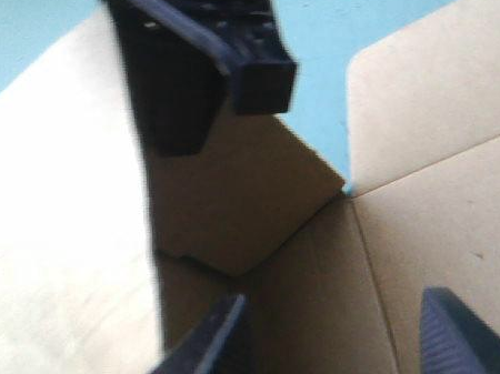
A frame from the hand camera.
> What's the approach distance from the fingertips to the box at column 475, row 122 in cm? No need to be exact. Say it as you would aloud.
twenty centimetres
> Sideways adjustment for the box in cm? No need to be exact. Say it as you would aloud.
eight centimetres to the right
